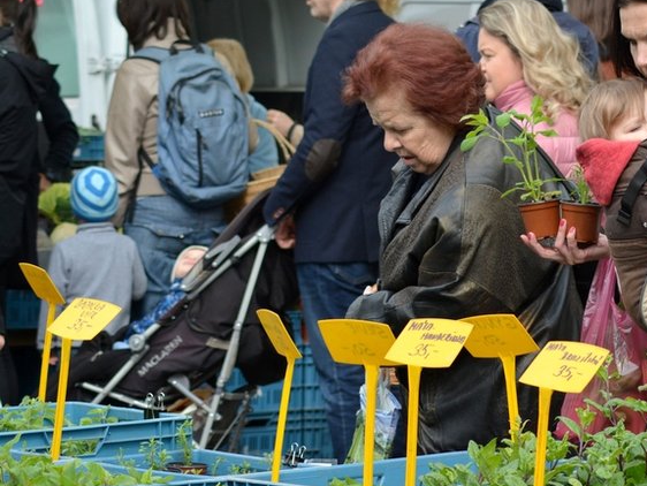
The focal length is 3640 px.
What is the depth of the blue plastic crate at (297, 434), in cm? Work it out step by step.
Opposite edges: (240, 435), (329, 435)
True size ≈ 34.2 cm
Size in pixels = 329 - 240 = 89 px
Depth = focal length · true size / size in pixels = 3640 · 34.2 / 89 = 1398.7 cm
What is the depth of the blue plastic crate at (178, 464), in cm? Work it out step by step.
Opposite edges: (106, 458), (268, 470)
True size ≈ 35.7 cm
Size in pixels = √((268 - 106)² + (470 - 458)²) = 162 px
Depth = focal length · true size / size in pixels = 3640 · 35.7 / 162 = 802.1 cm
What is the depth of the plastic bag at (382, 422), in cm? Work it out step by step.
Opposite edges: (382, 368), (361, 462)
True size ≈ 23.4 cm
Size in pixels = √((382 - 361)² + (462 - 368)²) = 96 px
Depth = focal length · true size / size in pixels = 3640 · 23.4 / 96 = 887.2 cm
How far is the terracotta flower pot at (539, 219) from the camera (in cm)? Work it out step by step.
Opposite edges: (521, 218), (561, 219)
True size ≈ 9.3 cm
Size in pixels = √((561 - 521)² + (219 - 218)²) = 40 px
Depth = focal length · true size / size in pixels = 3640 · 9.3 / 40 = 846.3 cm
